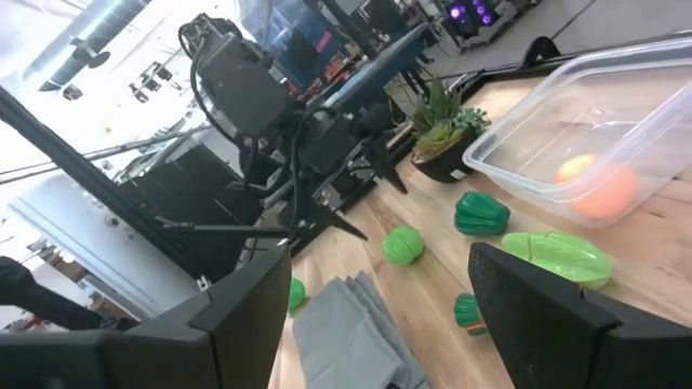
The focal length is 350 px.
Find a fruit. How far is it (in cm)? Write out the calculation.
Location: (402, 245)
Endpoints: (389, 261), (417, 229)
Size in the image = √((417 − 389)² + (261 − 229)²) = 43 px
Real size ≈ 5.2 cm
Distance = focal length × real size ÷ size in the image = 350 × 5.2 ÷ 43 = 42.3 cm
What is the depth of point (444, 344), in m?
0.308
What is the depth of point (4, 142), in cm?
314.6
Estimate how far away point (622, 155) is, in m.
0.239
